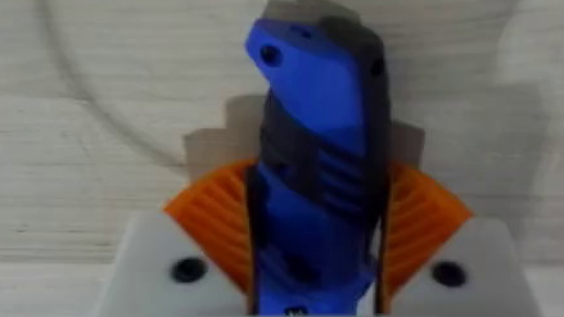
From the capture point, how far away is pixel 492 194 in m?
0.206

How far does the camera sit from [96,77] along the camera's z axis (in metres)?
0.181

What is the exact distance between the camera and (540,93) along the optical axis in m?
0.178

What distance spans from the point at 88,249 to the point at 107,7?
12.1 cm

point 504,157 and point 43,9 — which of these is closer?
point 43,9

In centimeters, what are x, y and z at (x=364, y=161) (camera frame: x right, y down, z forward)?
(3.1, 0.1, 17.5)

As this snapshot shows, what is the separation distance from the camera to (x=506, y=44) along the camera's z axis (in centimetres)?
16.8

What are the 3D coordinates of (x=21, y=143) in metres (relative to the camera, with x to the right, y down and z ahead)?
(-0.107, -0.006, 0.198)

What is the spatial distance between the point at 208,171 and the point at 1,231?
10.5cm

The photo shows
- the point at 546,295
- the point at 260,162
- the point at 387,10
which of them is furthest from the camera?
the point at 546,295

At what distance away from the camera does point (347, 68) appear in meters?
0.163

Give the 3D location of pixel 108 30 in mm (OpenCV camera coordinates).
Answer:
(-62, -46, 170)

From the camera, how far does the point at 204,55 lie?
175mm

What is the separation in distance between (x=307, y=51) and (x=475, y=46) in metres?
0.063

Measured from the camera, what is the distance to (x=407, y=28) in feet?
0.544

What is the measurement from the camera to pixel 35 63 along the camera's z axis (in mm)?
179

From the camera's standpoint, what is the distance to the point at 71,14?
0.551 feet

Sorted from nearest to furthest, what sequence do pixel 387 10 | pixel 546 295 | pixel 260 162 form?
pixel 387 10
pixel 260 162
pixel 546 295

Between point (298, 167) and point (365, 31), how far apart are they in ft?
0.184

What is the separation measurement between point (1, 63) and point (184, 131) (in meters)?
0.070

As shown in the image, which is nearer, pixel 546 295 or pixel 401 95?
pixel 401 95

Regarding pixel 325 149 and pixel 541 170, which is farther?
pixel 541 170

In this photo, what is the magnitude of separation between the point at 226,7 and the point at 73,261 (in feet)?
0.493
